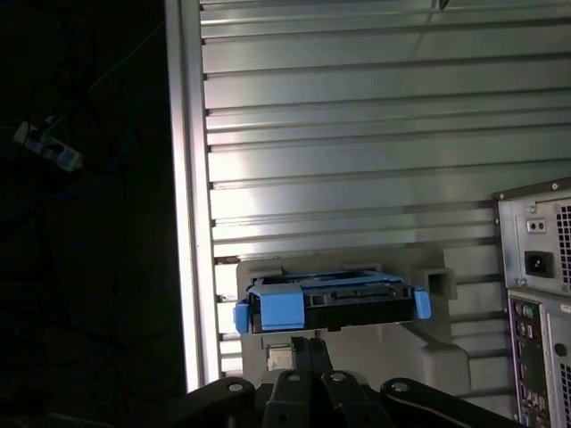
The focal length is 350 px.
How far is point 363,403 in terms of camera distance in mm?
93

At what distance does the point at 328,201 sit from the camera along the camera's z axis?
0.378 meters

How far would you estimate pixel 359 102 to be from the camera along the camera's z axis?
384 mm

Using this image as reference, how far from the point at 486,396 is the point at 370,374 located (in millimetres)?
129

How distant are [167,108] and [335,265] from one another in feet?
3.503

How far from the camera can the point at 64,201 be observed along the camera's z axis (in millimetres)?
1191

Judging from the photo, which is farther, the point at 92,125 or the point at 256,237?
the point at 92,125

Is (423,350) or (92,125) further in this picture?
(92,125)

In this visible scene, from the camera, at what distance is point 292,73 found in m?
0.384

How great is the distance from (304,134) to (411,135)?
0.384ft

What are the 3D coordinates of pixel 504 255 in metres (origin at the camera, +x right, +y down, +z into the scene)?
(0.230, 0.039, 0.366)

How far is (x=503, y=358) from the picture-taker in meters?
0.371

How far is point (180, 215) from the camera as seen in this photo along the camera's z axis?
1.225 ft

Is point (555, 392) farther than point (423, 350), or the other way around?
point (555, 392)

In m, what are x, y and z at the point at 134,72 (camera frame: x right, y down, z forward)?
(-0.533, -0.515, 1.234)

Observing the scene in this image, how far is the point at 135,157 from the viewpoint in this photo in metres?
1.212

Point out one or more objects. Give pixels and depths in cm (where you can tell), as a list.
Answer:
- disk [335,304]: 21.7 cm
- pale grey holder [406,356]

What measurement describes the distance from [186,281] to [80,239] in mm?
1006
